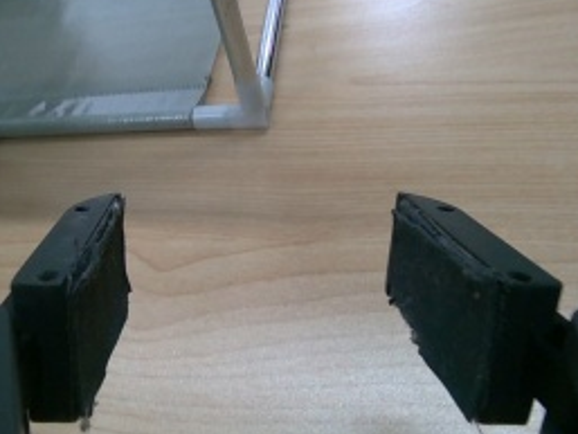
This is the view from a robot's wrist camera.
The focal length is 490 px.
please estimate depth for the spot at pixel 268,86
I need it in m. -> ~0.235 m
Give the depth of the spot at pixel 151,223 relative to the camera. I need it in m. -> ~0.205 m
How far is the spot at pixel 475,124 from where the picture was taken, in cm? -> ~21.8 cm
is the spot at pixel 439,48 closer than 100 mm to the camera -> Nope
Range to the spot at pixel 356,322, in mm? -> ~171 mm
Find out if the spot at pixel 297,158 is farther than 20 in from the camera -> Nope
